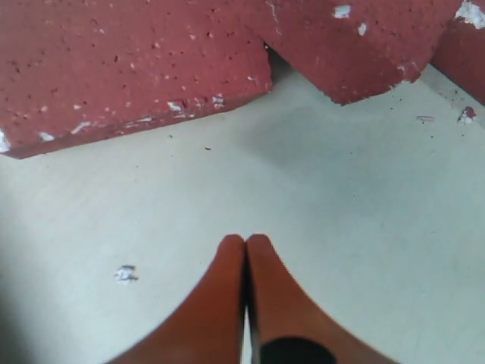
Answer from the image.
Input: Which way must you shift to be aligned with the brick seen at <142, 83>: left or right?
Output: left
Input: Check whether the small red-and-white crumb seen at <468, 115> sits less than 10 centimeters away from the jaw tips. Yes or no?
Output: no
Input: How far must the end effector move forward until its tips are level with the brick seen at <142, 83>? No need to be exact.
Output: approximately 6 centimeters
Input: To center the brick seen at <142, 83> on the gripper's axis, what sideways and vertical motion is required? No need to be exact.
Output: 4 centimeters to the left and 5 centimeters up
